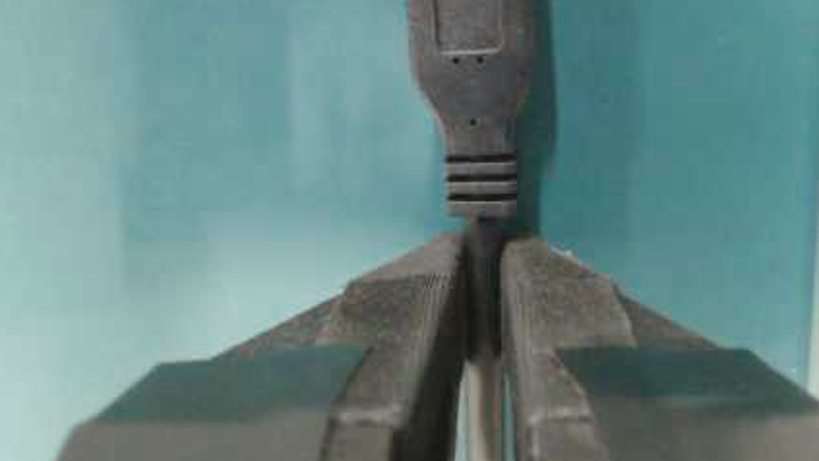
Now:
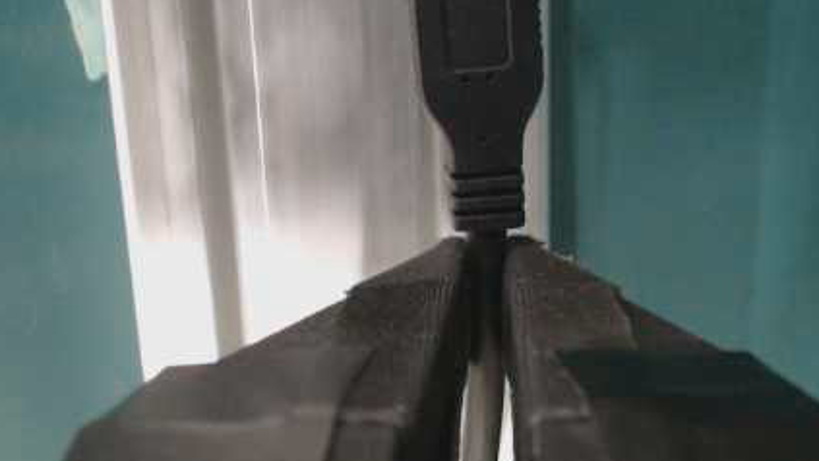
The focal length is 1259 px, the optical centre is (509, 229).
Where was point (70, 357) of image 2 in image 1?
out of view
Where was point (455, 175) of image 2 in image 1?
moved
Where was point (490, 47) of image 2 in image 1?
moved
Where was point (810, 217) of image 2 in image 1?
out of view
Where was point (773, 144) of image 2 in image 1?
out of view
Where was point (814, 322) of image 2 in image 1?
out of view
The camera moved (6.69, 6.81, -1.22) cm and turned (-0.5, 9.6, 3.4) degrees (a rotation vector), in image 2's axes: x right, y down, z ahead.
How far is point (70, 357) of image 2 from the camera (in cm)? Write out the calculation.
In image 1: out of view, so can't triangulate
Depth by eye ≈ 20.5 cm
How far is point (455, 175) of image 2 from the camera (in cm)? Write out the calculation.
In image 1: it moved, so can't triangulate
Depth by eye ≈ 15.6 cm
